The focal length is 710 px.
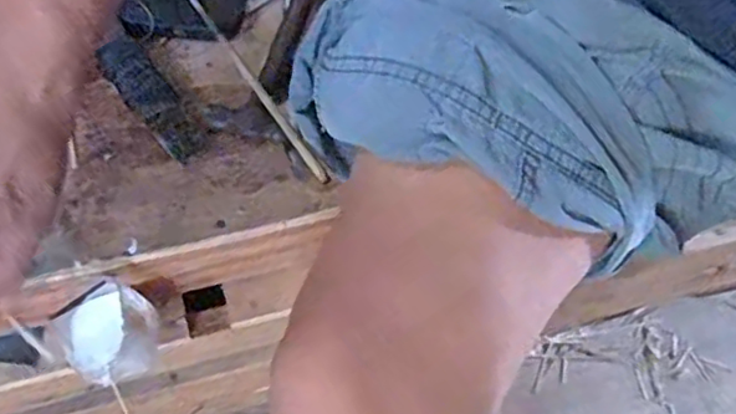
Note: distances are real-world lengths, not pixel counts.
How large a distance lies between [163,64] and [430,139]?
22.8 cm

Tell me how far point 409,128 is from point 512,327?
10.7 cm

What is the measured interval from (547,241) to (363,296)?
0.318ft

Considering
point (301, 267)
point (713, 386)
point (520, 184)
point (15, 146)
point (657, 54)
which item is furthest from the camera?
point (713, 386)

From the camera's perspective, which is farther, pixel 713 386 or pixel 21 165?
pixel 713 386

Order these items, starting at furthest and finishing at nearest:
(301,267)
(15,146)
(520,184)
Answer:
1. (301,267)
2. (520,184)
3. (15,146)

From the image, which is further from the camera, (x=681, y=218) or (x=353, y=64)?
(x=681, y=218)

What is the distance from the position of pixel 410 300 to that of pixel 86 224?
0.682 feet

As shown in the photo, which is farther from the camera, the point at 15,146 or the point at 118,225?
the point at 118,225

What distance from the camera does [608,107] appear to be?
354 mm

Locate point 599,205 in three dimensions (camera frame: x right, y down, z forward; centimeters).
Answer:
(11.5, -0.1, 35.1)

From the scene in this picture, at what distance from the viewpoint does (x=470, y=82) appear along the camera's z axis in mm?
324

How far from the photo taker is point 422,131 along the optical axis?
32.6 centimetres

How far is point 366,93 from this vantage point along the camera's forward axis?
0.351m

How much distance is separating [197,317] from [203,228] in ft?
0.279

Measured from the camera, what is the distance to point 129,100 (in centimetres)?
44.5

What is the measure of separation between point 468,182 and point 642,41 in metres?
0.117

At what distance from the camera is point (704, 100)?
366 mm

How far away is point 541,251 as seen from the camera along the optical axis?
34.2cm

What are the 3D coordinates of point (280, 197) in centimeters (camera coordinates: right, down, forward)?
(-5.3, -0.6, 42.7)

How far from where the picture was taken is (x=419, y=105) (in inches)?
12.92

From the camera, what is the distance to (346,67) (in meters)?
0.364

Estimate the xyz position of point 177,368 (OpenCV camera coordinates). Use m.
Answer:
(-0.137, 0.116, 0.509)
